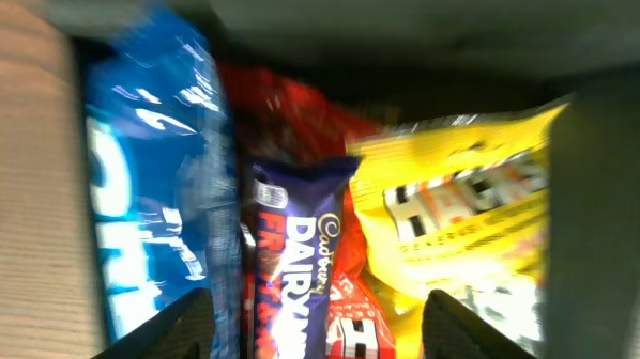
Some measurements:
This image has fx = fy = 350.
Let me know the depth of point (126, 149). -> 0.100 meters
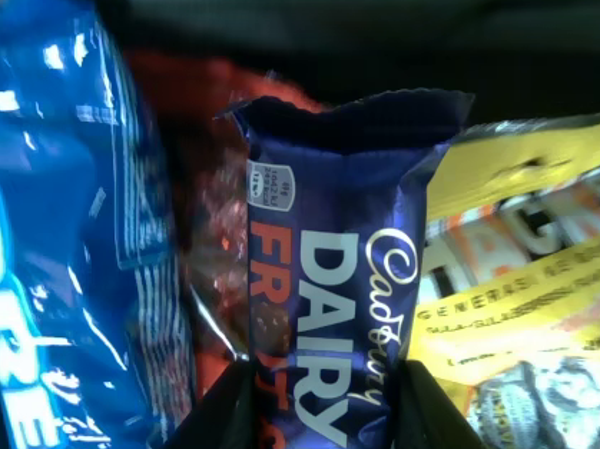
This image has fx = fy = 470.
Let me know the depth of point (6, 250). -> 0.098 meters
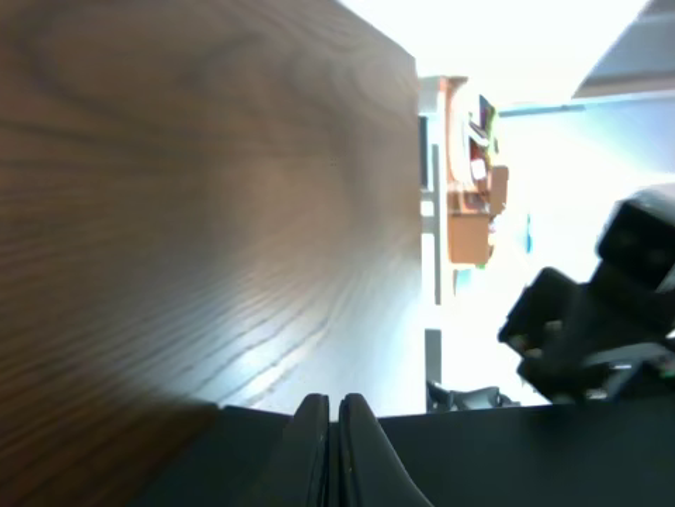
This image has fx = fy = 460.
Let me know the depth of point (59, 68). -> 0.199 meters
